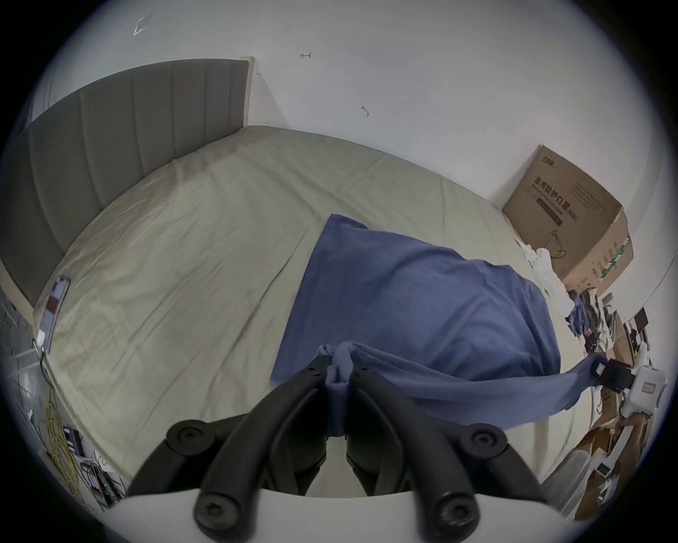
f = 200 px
i need the depth for the spot at (x=235, y=412)
(Unit: cm) Reply in plain English. -> The spot at (x=235, y=412) has a depth from the camera of 14.9 centimetres.
Which would the camera see as farther away: the spot at (x=197, y=214) or the spot at (x=346, y=405)? Reply in plain English. -> In terms of distance to the camera, between the spot at (x=197, y=214) and the spot at (x=346, y=405) the larger belongs to the spot at (x=197, y=214).
Quick check: how far is the spot at (x=322, y=167) from the spot at (x=197, y=214)? (Unit: cm) Reply in plain English. -> The direct distance between the spot at (x=322, y=167) and the spot at (x=197, y=214) works out to 36.6 centimetres.
